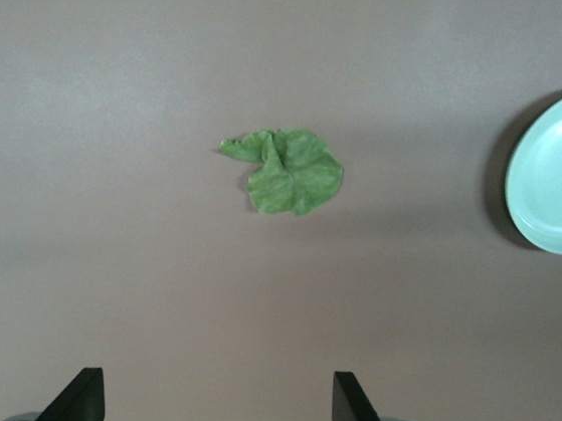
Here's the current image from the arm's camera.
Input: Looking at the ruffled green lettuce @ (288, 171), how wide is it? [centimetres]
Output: 10.6cm.
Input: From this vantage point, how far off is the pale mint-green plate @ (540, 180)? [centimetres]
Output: 46.8cm.
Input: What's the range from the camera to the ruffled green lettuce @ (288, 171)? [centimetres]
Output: 46.4cm.
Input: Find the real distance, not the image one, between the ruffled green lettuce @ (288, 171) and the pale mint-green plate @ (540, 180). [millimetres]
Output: 307mm.
